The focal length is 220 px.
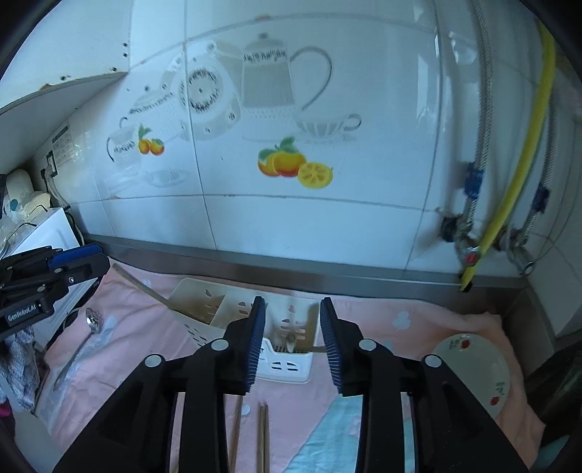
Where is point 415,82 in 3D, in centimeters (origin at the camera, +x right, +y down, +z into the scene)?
(14.6, -19.2, 17.5)

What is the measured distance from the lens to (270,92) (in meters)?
0.22

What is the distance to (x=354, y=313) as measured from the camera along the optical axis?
35.7cm

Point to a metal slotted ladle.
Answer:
(78, 348)

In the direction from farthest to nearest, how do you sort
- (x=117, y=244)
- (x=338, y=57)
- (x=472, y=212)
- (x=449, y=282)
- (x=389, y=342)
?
(x=117, y=244) > (x=389, y=342) > (x=449, y=282) > (x=472, y=212) > (x=338, y=57)

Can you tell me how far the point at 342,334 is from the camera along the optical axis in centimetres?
9.1

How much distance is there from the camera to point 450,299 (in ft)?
1.03

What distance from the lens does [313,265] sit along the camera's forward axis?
1.171ft

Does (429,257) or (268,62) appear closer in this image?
(268,62)

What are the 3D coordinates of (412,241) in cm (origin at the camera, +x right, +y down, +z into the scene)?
(18.4, -0.9, 30.1)

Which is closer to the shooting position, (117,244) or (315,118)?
(315,118)

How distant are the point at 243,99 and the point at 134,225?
367 millimetres

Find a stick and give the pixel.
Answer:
[140,287]

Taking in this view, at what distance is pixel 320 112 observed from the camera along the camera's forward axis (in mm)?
228

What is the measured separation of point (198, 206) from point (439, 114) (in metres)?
0.38

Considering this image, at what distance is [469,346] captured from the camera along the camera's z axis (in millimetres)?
281

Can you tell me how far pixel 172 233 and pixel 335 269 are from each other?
313mm

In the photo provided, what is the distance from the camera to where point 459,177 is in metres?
0.23

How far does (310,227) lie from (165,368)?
11.22 inches

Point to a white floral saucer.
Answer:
(477, 368)
